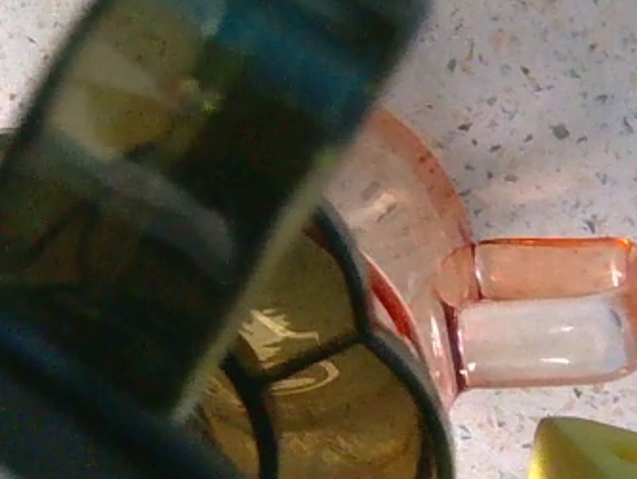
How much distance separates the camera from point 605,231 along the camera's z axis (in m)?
0.19

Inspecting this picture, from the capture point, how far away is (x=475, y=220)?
0.620 ft

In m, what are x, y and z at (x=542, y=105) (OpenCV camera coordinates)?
(0.054, -0.033, 0.181)

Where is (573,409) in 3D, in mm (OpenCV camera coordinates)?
(65, 43, 198)

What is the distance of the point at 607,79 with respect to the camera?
0.18 m

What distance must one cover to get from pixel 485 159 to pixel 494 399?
0.207 feet

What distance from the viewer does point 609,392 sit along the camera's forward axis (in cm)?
19.6

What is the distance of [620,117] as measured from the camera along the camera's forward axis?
0.591 feet

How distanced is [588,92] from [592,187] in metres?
0.02

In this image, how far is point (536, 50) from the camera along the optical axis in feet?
0.58

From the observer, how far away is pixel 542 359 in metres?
0.12

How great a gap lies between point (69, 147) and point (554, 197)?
0.502ft

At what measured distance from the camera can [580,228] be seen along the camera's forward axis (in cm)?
18.7

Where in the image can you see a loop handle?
[212,96]

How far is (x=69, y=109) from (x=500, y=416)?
17.1 cm
